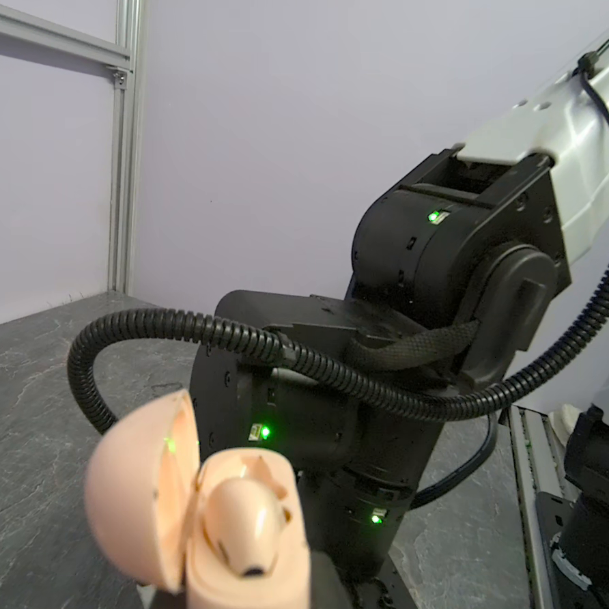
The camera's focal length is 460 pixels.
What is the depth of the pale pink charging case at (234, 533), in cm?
7.2
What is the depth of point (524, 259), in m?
0.173
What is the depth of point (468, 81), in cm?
61.9
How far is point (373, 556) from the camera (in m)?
0.233
